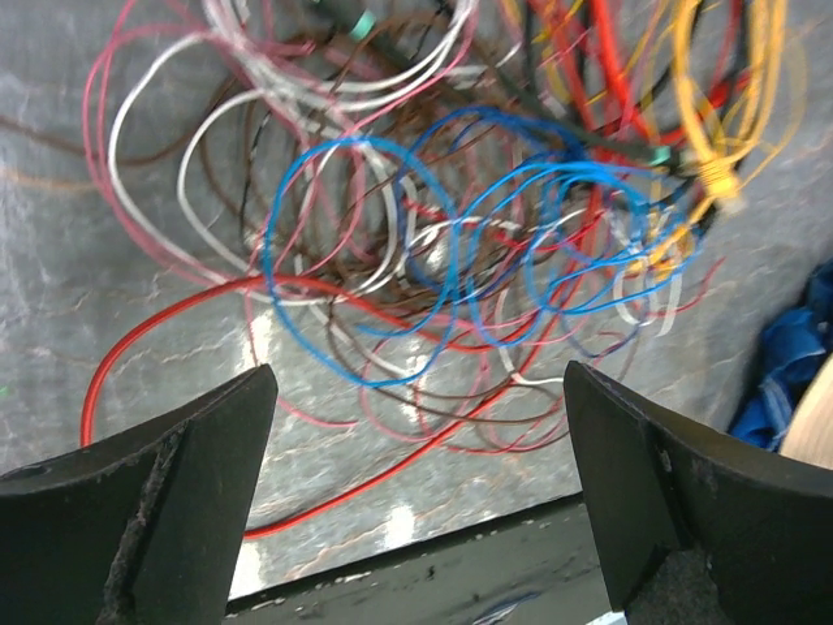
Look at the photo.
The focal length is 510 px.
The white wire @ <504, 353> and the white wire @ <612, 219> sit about 10.8 centimeters from each other.
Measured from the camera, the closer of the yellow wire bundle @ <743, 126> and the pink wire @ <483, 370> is the pink wire.
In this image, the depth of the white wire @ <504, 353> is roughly 29.0 centimeters.
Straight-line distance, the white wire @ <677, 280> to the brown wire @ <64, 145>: 37.7 centimeters.
